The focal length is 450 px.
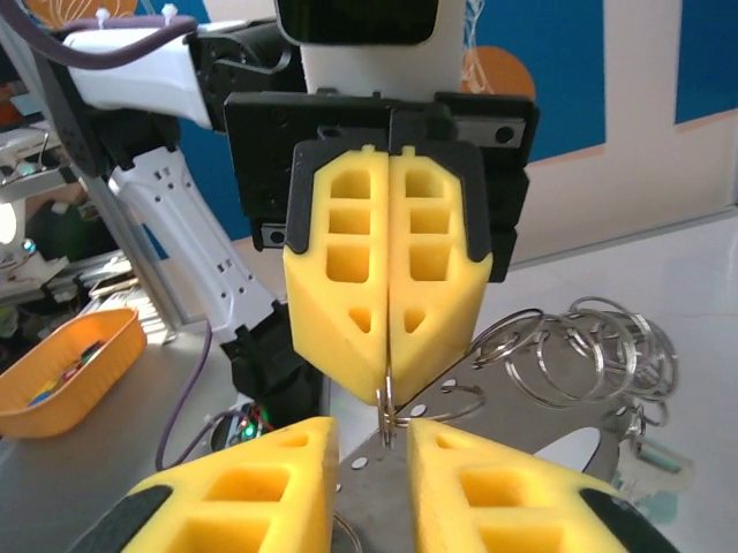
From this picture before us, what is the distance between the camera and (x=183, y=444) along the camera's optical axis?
1.813 ft

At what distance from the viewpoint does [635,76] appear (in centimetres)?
67.6

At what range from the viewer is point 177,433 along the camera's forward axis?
1.877 feet

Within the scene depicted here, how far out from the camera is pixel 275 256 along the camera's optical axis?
79.0 cm

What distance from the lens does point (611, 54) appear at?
65.9 cm

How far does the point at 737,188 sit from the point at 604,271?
1.166ft

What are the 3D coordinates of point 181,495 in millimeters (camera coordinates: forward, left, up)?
(62, 25, -30)

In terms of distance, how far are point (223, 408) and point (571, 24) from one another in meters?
0.716

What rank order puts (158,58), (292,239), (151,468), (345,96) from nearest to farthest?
1. (292,239)
2. (345,96)
3. (158,58)
4. (151,468)

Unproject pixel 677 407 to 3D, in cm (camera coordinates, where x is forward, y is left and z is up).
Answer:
(42.7, -29.6, -12.5)

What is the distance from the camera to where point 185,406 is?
0.617m

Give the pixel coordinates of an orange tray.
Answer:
[69, 369]

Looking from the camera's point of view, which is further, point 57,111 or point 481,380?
point 57,111

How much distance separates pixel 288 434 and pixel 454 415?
0.048m

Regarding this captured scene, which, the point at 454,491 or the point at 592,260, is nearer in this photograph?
the point at 454,491

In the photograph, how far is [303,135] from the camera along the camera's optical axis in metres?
0.142

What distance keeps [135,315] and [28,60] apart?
1.269 feet

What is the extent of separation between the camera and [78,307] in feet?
3.876
